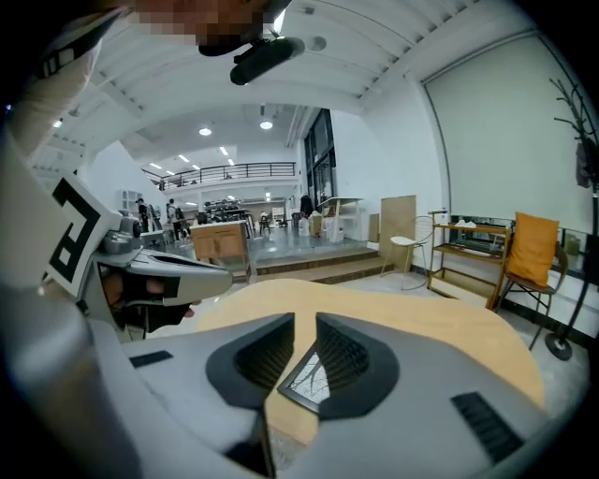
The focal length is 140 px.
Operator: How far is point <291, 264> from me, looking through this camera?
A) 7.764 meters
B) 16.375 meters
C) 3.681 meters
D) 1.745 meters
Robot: D
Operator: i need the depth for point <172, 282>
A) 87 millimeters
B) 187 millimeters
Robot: A
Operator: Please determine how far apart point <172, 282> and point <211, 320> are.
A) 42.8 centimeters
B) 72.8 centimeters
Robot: A
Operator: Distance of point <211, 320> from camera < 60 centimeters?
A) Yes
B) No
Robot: A
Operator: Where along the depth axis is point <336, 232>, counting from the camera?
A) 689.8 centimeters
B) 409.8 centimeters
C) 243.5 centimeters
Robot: C
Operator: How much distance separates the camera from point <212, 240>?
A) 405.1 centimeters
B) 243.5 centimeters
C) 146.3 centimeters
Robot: C
